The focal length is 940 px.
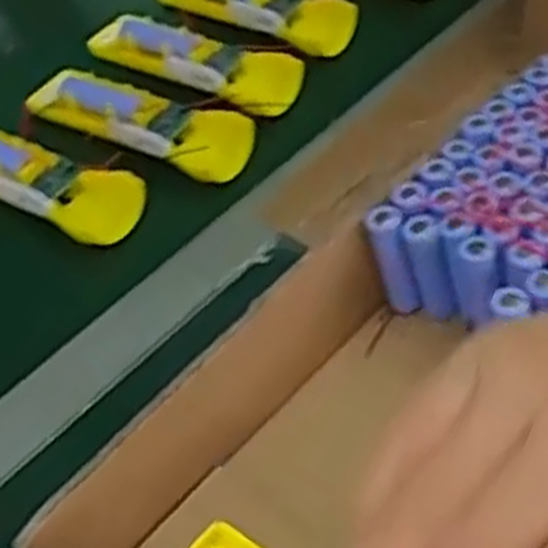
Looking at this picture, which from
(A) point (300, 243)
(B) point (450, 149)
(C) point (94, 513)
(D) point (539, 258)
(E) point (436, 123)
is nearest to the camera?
(C) point (94, 513)

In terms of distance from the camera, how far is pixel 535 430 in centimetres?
21.5

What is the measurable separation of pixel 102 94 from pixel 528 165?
29.2cm

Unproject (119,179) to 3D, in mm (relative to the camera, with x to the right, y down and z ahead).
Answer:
(-94, -58, 579)

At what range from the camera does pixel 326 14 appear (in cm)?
66.6

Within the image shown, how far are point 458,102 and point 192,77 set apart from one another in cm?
18.0

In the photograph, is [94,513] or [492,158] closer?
[94,513]

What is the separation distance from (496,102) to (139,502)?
286mm

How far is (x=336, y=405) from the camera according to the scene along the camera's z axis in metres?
0.496

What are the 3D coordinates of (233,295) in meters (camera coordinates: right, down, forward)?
(-0.023, 0.012, 0.548)

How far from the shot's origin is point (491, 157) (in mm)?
490

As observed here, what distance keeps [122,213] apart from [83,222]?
0.075ft

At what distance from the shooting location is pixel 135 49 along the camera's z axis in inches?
26.43

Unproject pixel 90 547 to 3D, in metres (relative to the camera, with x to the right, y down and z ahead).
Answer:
(-0.075, 0.112, 0.394)

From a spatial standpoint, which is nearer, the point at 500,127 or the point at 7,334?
the point at 500,127

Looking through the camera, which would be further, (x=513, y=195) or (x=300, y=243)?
(x=300, y=243)

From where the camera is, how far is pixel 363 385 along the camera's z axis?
0.507 m

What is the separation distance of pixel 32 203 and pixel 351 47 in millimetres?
253

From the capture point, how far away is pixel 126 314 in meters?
0.558

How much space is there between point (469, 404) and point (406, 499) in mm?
27

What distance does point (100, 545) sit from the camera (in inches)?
15.62

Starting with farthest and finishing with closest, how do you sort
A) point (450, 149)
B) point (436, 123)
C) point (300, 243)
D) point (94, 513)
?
point (436, 123) → point (300, 243) → point (450, 149) → point (94, 513)

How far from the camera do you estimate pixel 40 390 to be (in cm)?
52.5
